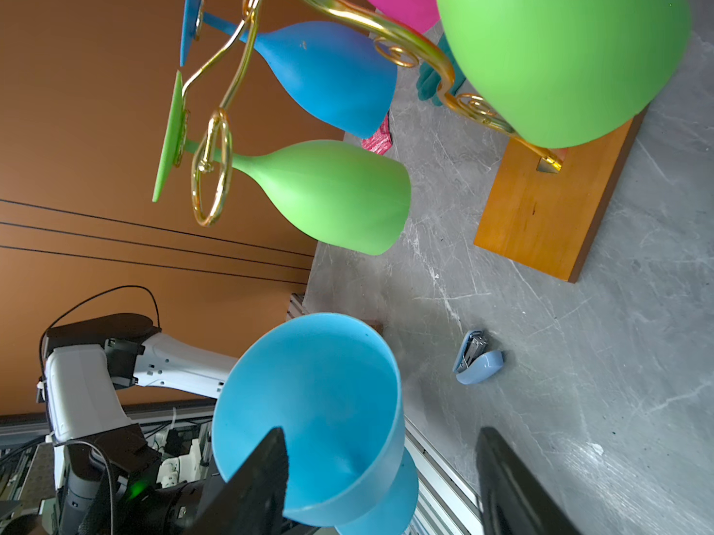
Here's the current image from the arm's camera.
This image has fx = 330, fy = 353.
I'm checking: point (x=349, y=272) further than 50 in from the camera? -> no
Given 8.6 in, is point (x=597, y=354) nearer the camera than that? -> no
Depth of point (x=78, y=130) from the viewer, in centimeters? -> ~59.2 cm
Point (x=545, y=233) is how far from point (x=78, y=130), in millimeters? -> ~747 mm
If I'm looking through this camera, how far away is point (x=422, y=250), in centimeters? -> ~49.4 cm
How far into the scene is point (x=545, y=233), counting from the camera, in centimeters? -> ~31.8 cm
